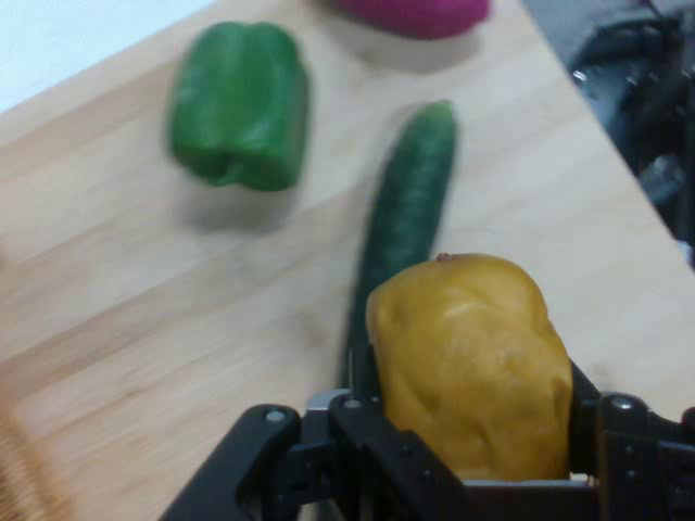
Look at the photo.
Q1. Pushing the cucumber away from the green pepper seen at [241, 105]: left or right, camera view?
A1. Right.

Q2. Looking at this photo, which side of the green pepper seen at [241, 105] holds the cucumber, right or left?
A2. Right.

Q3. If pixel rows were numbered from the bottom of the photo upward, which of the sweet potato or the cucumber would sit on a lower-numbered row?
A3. The cucumber.

